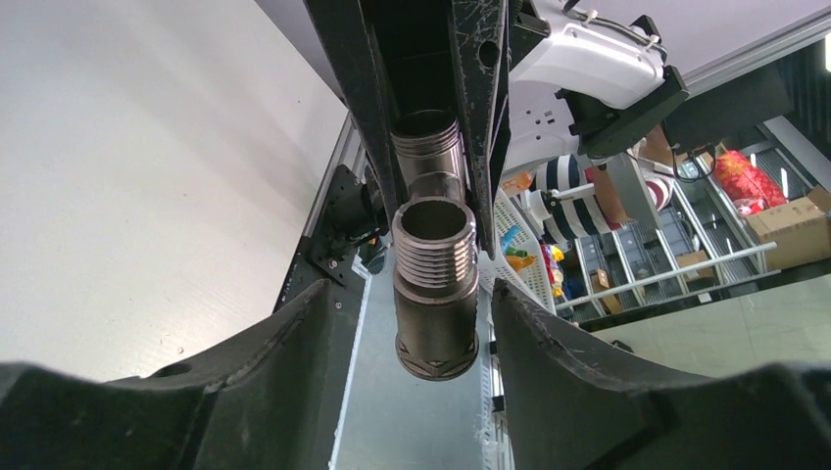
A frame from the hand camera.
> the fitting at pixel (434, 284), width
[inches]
~0.8 inches
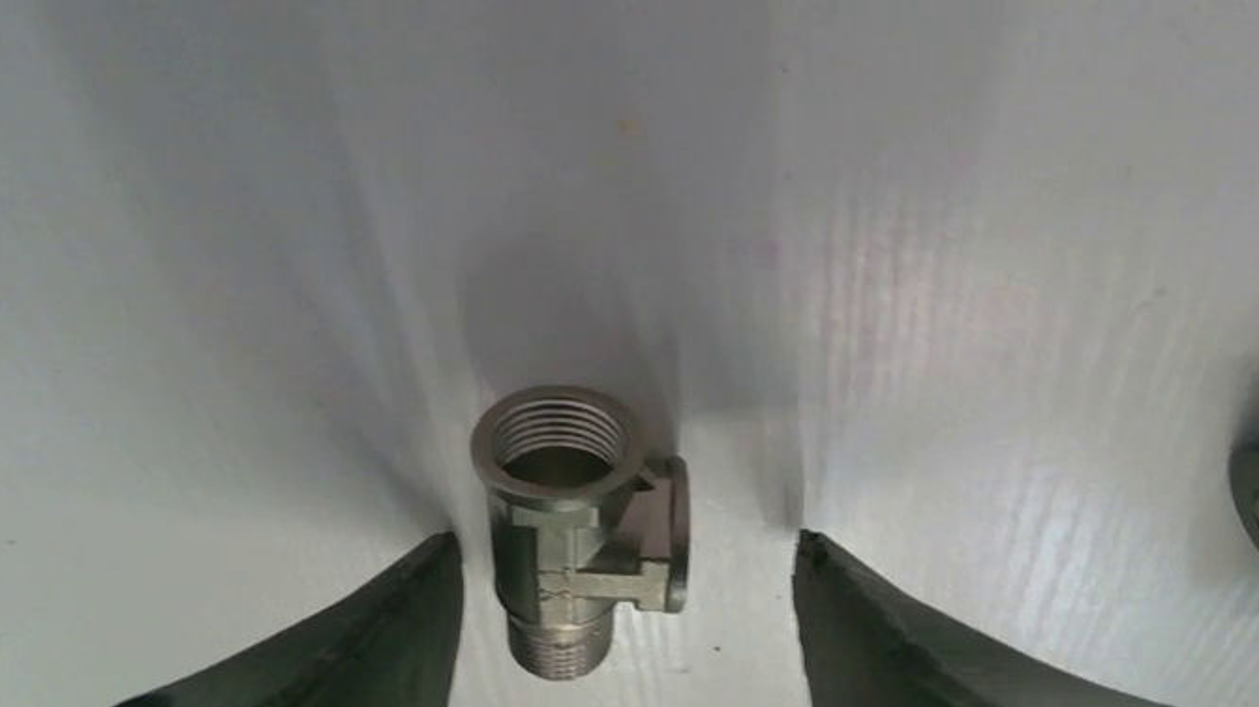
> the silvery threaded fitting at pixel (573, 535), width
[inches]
~1.2 inches
